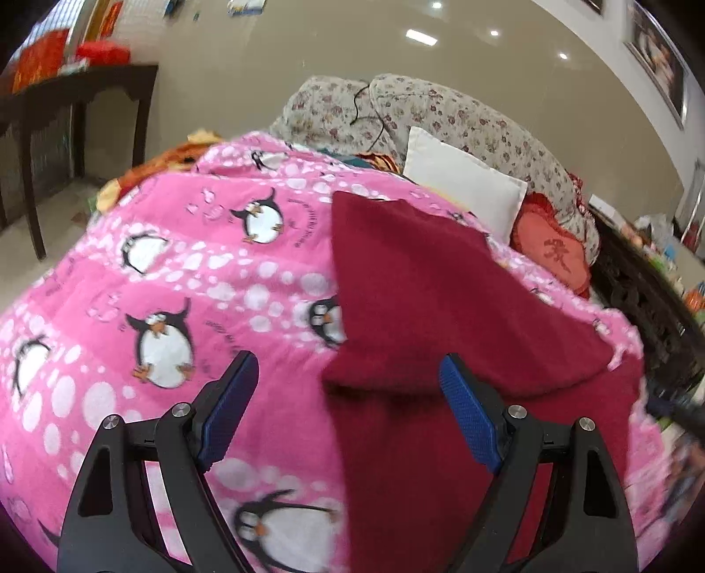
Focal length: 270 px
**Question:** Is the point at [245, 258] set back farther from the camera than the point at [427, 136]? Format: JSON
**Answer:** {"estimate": false}

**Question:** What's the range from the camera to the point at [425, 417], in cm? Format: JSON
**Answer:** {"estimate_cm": 14.2}

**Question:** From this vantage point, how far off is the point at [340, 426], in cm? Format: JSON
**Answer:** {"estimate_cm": 13.2}

